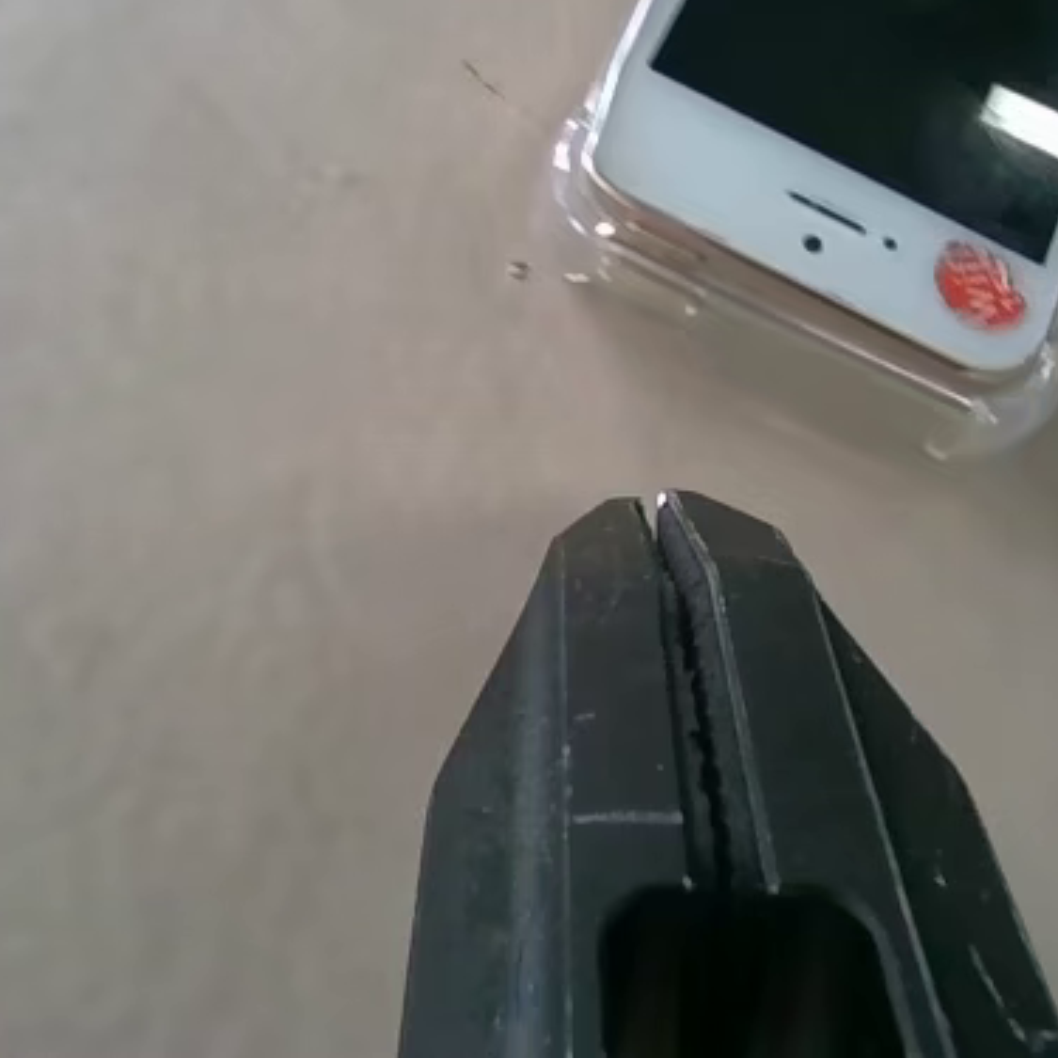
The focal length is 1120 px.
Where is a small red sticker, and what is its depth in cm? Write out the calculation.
Location: (974, 280)
Edges: (942, 251), (1014, 322)
Apparent span = √((1014 - 942)² + (322 - 251)²) = 101 px
True span ≈ 1.1 cm
Distance = focal length × true span / apparent span = 1120 × 1.1 / 101 = 12.2 cm
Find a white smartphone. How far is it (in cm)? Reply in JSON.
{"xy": [867, 86], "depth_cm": 12.7}
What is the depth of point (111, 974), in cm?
9.0
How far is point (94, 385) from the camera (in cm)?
11.0
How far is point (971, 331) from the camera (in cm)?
11.8
